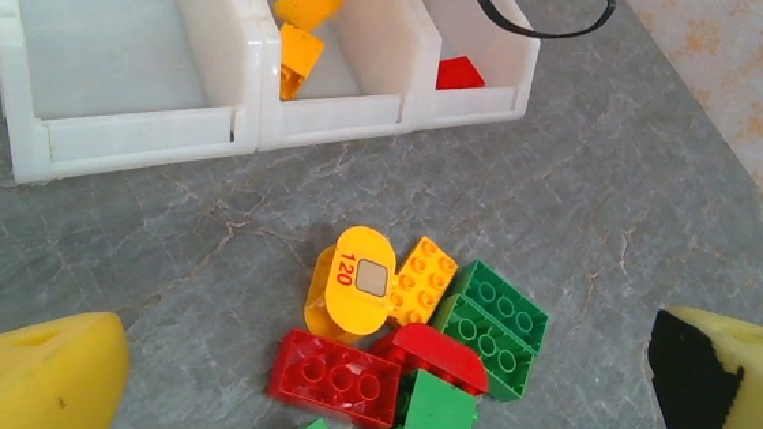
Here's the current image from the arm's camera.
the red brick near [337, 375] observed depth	27.8cm
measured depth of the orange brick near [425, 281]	34.4cm
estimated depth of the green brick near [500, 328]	33.4cm
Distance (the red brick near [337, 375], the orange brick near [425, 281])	9.0cm
